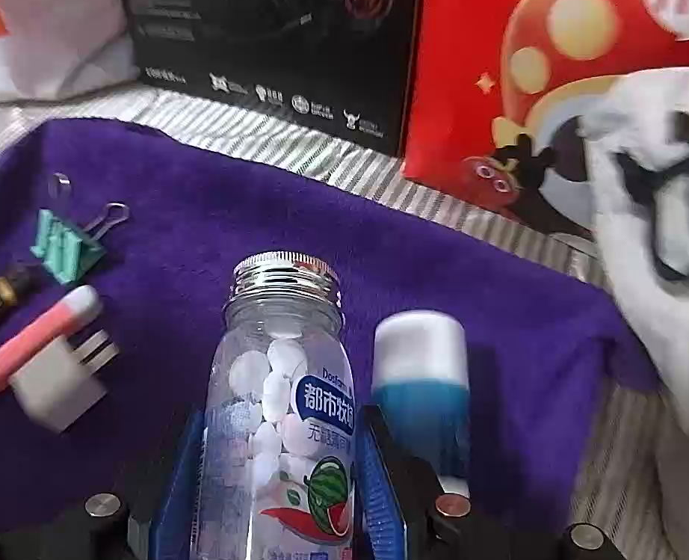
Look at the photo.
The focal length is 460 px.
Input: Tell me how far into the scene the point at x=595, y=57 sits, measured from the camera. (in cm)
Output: It's about 14.6 cm away.
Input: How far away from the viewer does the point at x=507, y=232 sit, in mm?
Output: Depth: 240 mm.
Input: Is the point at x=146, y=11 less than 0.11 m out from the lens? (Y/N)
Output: N
